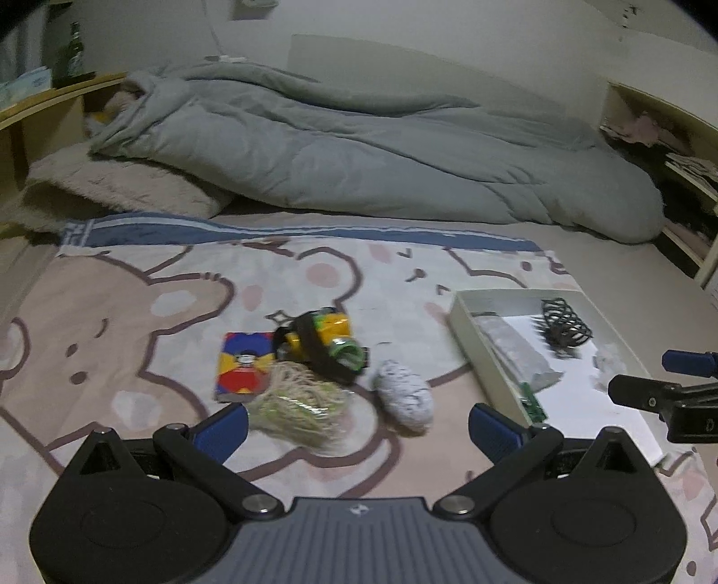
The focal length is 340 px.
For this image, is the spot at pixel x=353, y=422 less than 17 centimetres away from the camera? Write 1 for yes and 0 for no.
0
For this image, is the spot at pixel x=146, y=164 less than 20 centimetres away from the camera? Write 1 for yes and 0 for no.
0
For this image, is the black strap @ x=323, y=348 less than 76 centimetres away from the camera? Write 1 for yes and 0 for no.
1
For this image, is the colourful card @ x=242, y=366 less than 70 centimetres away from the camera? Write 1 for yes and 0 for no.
1
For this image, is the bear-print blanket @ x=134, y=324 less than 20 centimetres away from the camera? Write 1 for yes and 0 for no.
0
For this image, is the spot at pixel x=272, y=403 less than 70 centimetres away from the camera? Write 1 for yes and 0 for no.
1
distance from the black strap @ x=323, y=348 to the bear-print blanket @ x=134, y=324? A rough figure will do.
~26 centimetres
